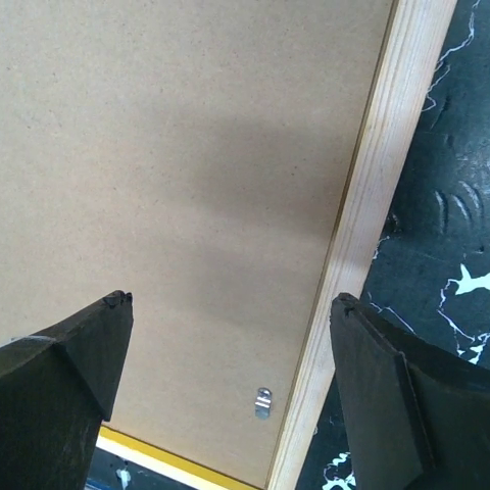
How much lateral travel brings the tool tip in line with the brown board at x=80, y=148? Give it in cm. Round it. Just the number. Count left as positive.

7

Do you know how far the fingertips are from the small metal clip at x=263, y=395? Give it in cm. Round it. Just the number.

11

